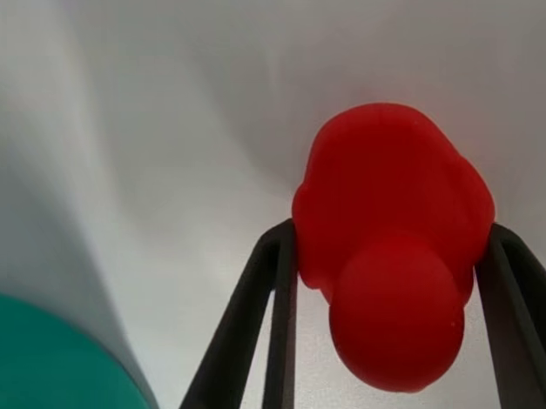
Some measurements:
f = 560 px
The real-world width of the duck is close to 35 mm.
